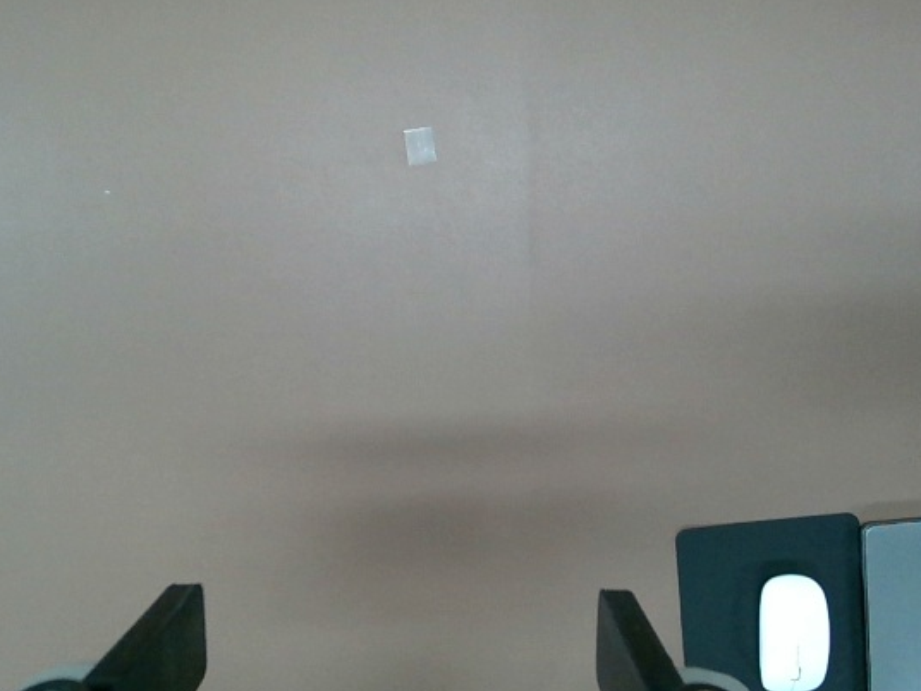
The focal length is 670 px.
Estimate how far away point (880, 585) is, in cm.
58.1
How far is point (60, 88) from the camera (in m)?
0.57
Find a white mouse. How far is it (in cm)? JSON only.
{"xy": [792, 600], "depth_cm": 58.3}
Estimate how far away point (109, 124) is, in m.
0.57
